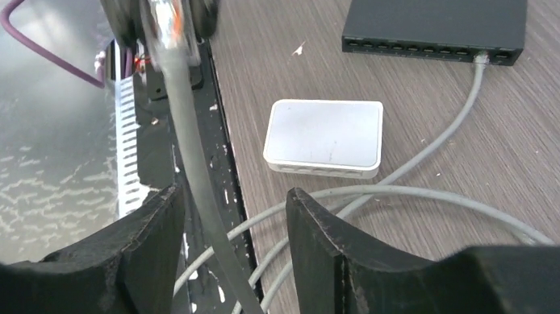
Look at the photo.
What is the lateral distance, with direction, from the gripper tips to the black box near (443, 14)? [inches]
Best guess: 7.9 in to the right.
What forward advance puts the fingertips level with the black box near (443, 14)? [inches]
9.3 in or so.
